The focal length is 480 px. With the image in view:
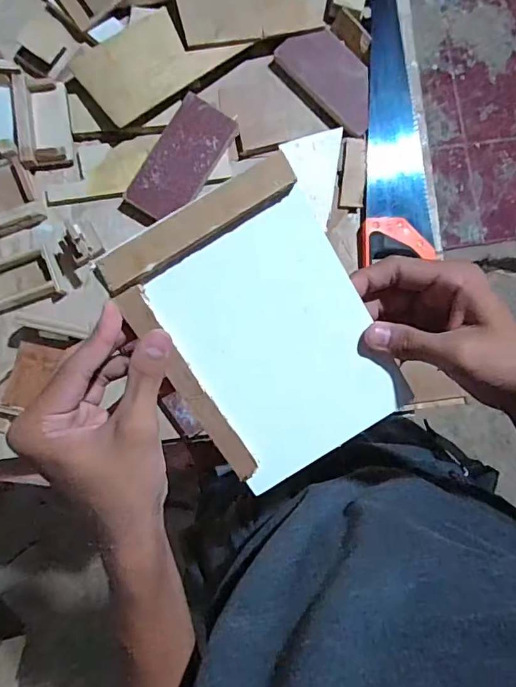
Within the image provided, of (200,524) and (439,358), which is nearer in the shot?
(439,358)

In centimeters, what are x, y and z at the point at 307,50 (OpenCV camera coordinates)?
(7.9, -46.9, 77.6)

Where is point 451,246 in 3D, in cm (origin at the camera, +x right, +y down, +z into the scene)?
(56.1, -27.9, 138.8)

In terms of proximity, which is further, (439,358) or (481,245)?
(481,245)

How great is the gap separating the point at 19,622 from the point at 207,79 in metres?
1.54

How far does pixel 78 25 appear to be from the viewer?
75.7cm

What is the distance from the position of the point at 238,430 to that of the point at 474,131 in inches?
57.11

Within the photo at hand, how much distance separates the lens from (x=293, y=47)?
77.5 cm

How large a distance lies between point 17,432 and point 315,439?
187 millimetres

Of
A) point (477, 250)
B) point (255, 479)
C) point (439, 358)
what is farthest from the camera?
point (477, 250)

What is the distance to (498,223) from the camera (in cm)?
139.8

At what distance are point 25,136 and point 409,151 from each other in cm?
59.4

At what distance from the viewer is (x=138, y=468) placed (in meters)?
0.27

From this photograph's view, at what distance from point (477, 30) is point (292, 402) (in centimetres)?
163.8

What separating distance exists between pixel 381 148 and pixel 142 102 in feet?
1.24

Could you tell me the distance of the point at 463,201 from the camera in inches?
55.13

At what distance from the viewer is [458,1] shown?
1483 millimetres

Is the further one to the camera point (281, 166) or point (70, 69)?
point (70, 69)

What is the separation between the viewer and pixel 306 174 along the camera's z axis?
757 mm

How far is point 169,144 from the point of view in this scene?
2.444 feet

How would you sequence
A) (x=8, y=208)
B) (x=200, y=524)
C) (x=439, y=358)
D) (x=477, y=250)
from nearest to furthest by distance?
(x=439, y=358)
(x=200, y=524)
(x=8, y=208)
(x=477, y=250)

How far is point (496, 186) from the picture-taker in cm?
141.8

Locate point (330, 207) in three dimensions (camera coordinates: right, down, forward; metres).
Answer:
(0.115, -0.213, 0.756)
